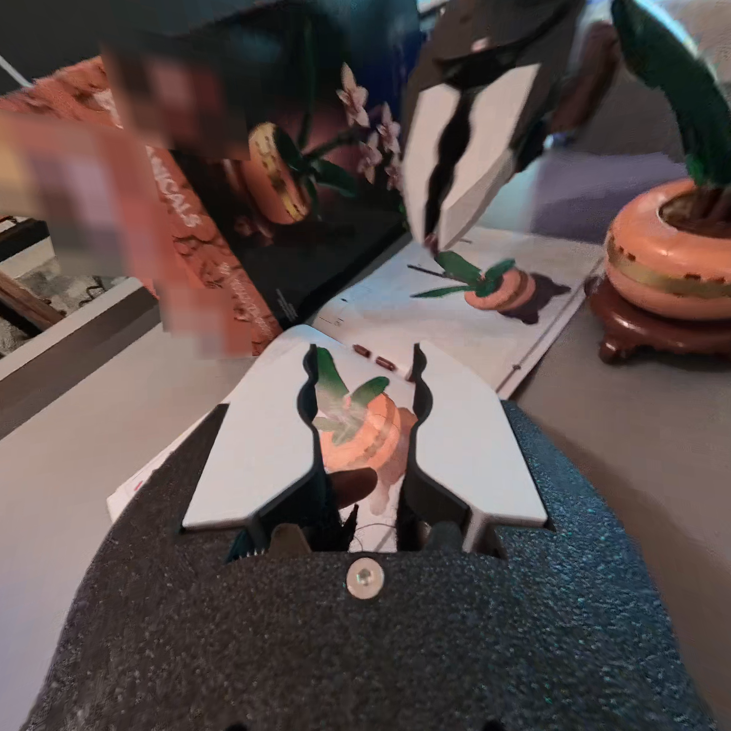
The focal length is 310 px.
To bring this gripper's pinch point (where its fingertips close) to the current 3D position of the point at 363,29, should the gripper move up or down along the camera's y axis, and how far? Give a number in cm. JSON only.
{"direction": "up", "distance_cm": 23.0}

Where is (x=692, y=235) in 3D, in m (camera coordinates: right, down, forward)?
(0.144, -0.057, 0.135)

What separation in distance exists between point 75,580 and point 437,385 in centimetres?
25.1

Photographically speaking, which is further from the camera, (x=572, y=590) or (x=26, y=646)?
(x=26, y=646)

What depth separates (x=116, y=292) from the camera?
45.4 centimetres

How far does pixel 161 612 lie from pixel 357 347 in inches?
8.01

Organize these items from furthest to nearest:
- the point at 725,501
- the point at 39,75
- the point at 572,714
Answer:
the point at 39,75, the point at 725,501, the point at 572,714

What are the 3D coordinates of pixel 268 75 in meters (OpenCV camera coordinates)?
(-0.060, -0.178, 0.189)

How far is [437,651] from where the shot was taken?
4.2 centimetres

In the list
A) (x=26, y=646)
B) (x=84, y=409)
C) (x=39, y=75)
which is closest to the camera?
(x=26, y=646)

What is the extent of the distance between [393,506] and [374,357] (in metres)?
0.11

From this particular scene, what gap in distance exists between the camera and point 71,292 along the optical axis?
8.147 feet

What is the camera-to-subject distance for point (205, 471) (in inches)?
2.85

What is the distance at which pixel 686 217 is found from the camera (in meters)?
0.14

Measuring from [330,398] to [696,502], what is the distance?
19.0cm

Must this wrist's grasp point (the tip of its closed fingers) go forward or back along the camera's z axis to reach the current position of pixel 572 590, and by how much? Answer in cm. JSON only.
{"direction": "back", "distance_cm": 9.3}

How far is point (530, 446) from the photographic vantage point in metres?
0.08

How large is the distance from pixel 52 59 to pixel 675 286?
0.39 m

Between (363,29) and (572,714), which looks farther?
(363,29)

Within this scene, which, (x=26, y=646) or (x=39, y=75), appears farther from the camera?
(x=39, y=75)

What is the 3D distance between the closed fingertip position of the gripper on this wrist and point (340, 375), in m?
0.08

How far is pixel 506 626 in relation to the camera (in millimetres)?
44

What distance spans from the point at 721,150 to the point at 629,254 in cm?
4.4

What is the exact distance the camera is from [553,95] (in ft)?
0.49

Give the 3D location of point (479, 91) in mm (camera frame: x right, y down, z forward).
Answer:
(61, -147, 165)

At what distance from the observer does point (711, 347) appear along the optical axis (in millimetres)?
154

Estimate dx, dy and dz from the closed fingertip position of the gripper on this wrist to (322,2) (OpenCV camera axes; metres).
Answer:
(-0.027, -0.220, 0.049)
